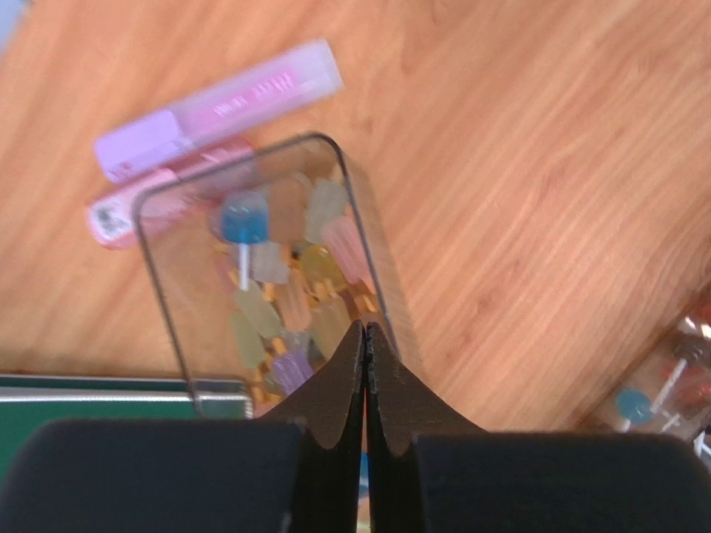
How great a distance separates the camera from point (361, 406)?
87 millimetres

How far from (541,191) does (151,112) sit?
7.28 inches

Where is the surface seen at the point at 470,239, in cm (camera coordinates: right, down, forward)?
(5.2, -1.2, 21.5)

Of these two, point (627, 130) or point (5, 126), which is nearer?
point (627, 130)

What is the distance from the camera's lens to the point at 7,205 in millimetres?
245

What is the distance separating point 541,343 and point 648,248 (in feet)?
0.202

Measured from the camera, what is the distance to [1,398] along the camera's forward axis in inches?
8.61

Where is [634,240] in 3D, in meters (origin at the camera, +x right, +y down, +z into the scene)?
(0.122, -0.011, 0.206)

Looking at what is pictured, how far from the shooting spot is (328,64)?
208mm

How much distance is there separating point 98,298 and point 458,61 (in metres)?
0.206

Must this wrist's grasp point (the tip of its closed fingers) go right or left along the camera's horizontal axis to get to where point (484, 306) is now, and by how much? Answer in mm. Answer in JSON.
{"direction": "right", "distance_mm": 55}

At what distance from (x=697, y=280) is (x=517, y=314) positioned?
78mm

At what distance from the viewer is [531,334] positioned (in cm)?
21.4

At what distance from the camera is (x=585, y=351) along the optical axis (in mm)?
212

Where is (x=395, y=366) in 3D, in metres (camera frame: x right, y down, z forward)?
(0.009, 0.022, 0.105)

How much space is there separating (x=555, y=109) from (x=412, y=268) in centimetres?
9.3

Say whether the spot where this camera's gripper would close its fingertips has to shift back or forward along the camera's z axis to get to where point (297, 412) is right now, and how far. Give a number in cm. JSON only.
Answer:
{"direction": "back", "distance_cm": 7.0}

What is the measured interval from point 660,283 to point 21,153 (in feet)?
1.012

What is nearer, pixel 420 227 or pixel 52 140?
pixel 420 227

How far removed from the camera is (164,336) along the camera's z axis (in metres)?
0.239

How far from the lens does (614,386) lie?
8.31 inches

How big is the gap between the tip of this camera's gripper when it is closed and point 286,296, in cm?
7.0

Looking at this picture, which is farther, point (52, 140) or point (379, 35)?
point (52, 140)

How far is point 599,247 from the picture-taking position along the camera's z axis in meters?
0.208

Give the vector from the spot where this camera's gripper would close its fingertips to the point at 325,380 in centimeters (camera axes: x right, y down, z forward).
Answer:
(-0.9, 0.3, -5.2)
